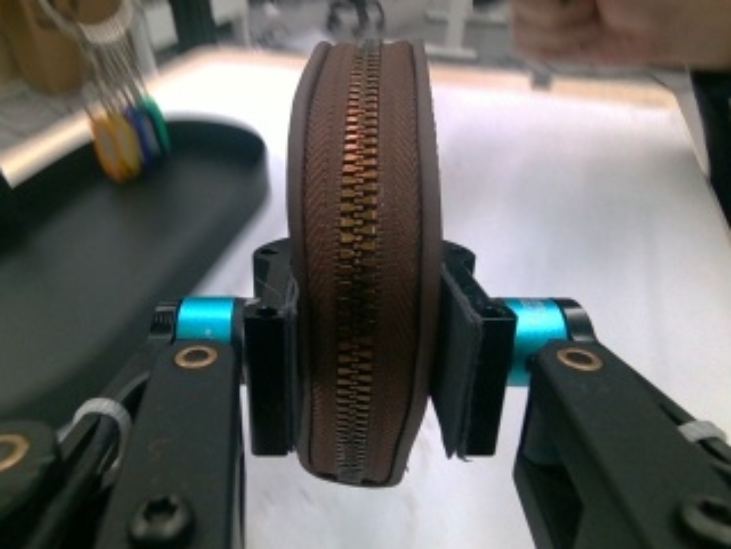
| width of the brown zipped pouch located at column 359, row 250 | 2.5cm |
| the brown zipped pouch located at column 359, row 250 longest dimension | 9.0cm |
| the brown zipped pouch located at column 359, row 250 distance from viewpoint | 8.1cm |
